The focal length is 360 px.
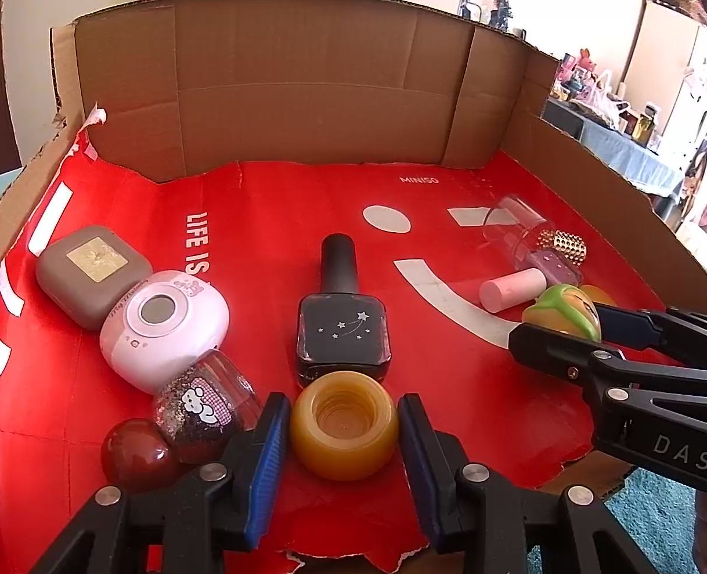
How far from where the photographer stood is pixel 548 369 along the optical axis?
130 millimetres

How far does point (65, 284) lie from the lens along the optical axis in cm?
11.2

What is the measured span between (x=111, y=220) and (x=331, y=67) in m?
0.18

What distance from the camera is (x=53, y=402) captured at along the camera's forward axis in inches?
3.60

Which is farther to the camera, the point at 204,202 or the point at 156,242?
the point at 204,202

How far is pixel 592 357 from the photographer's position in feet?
0.35

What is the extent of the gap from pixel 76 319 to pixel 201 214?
10.8cm

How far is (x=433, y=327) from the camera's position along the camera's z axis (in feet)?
0.55

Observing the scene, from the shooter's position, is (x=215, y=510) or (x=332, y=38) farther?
(x=332, y=38)

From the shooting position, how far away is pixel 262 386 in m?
0.13

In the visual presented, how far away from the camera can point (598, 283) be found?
21.8 cm

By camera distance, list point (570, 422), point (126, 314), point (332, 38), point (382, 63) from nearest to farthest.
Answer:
point (126, 314)
point (570, 422)
point (332, 38)
point (382, 63)

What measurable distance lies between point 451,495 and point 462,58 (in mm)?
293

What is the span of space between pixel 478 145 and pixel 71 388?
1.131ft

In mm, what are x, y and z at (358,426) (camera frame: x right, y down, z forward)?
(2, 43, 105)

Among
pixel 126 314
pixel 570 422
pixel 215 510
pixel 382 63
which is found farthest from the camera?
pixel 382 63

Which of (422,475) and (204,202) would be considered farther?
(204,202)

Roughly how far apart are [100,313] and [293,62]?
0.20 m

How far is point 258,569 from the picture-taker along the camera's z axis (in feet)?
0.23

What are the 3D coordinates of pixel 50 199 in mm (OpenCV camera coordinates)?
(-156, -49, 133)

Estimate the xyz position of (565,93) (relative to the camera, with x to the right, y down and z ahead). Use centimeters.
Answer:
(96.8, -90.2, 125.0)

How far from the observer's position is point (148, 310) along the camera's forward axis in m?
0.12

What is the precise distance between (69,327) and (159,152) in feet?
0.49
